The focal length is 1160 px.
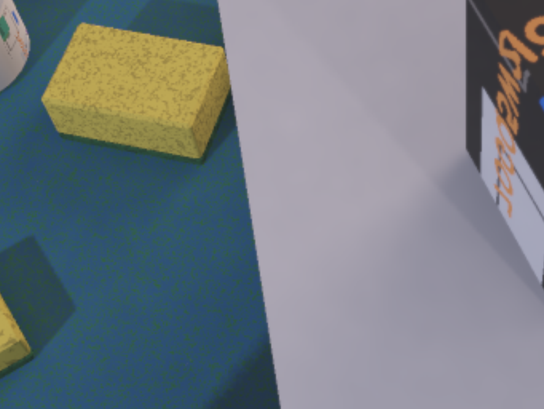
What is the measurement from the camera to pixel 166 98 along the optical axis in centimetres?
65.4

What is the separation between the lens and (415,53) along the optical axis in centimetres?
37.1

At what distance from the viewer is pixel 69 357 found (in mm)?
620

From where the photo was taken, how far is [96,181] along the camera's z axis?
67.8 cm

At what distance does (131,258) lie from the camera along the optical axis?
0.647 meters

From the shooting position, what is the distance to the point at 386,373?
31.3 cm
